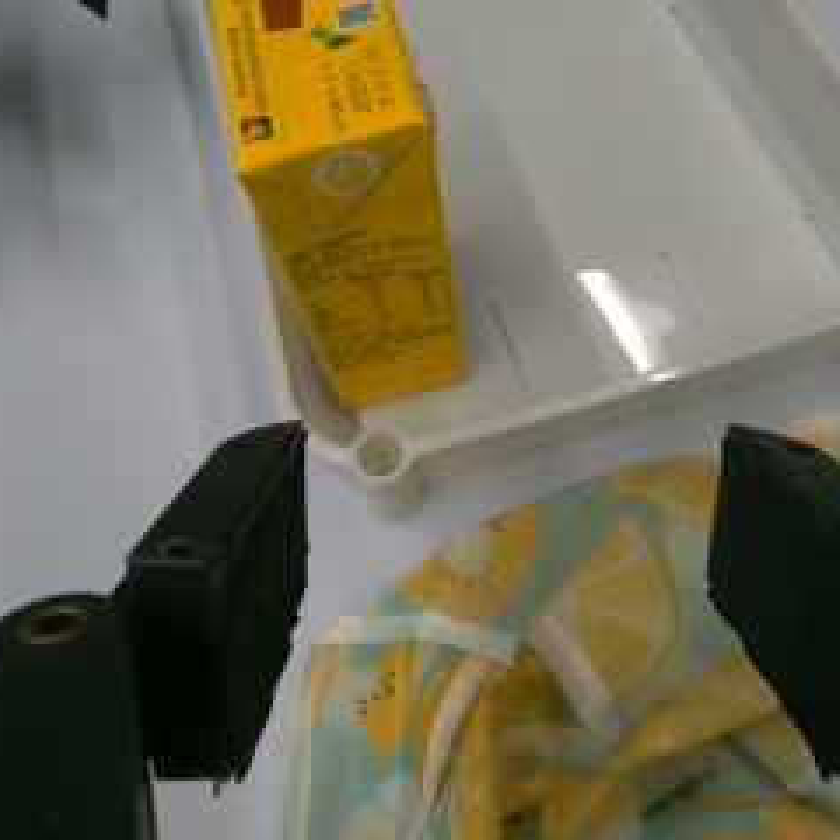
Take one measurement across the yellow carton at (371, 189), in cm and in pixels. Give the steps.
True size ≈ 3.9 cm
Edges: (257, 209), (436, 178)
Apparent size = sqrt((436 - 257)^2 + (209 - 178)^2) = 182 px
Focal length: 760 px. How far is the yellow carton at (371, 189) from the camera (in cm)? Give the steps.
Depth = focal length * true size / apparent size = 760 * 3.9 / 182 = 16.3 cm
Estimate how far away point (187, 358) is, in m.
0.263
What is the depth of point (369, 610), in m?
0.198
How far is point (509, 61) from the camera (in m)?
0.310
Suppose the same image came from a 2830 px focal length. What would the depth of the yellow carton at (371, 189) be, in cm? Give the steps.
Depth = focal length * true size / apparent size = 2830 * 3.9 / 182 = 60.6 cm
